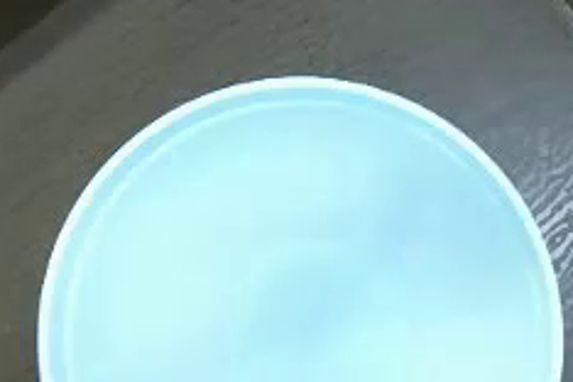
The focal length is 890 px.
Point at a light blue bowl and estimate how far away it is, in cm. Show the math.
Location: (304, 319)
Endpoints: (40, 340), (561, 340)
Size in pixels = 561 - 40 = 521 px
Real size ≈ 11.3 cm
Distance from the camera = focal length × real size / size in pixels = 890 × 11.3 / 521 = 19.3 cm
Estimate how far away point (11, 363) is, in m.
0.243
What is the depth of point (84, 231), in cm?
18.9
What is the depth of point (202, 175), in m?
0.190
